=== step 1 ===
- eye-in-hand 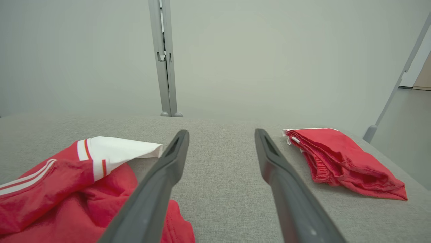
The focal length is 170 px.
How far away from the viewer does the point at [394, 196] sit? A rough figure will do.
That's 247 millimetres.
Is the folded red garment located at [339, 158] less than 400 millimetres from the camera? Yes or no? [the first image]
Yes.
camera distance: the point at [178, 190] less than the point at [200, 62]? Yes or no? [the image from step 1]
Yes.
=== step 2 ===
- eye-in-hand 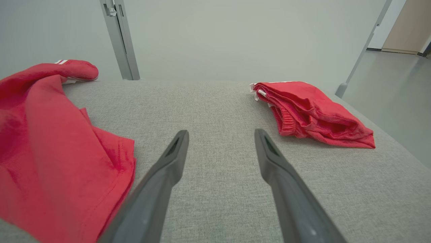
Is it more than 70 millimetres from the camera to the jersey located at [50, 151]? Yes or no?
Yes.
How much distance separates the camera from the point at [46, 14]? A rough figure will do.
530 millimetres, roughly.
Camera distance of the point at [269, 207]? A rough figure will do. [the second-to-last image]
Maybe 225 millimetres.
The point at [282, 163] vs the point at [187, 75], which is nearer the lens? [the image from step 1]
the point at [282, 163]
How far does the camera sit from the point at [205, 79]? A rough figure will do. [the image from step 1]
716 millimetres, roughly.
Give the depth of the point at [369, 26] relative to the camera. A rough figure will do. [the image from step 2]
I'd estimate 656 millimetres.
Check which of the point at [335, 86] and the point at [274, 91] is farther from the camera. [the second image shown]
The point at [335, 86] is more distant.
